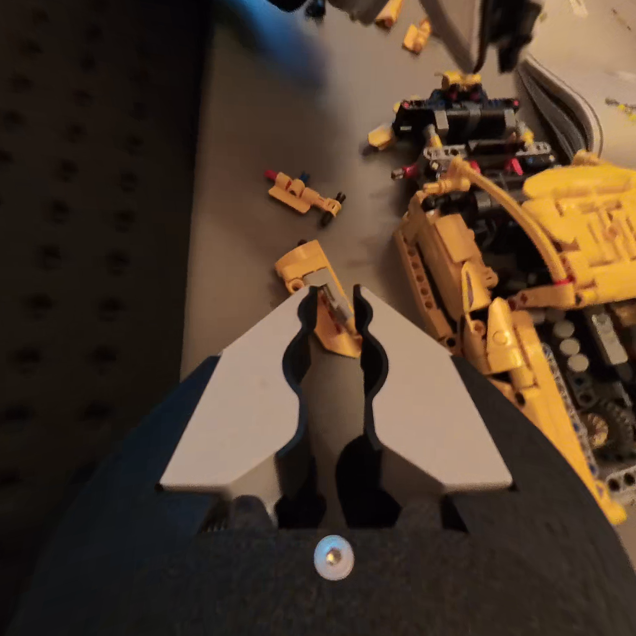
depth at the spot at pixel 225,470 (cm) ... 7
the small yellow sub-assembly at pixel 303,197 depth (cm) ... 19
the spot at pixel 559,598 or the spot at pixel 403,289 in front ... spot at pixel 559,598
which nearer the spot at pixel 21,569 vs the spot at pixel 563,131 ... spot at pixel 21,569
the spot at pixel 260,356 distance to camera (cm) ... 10
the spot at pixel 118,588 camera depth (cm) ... 5
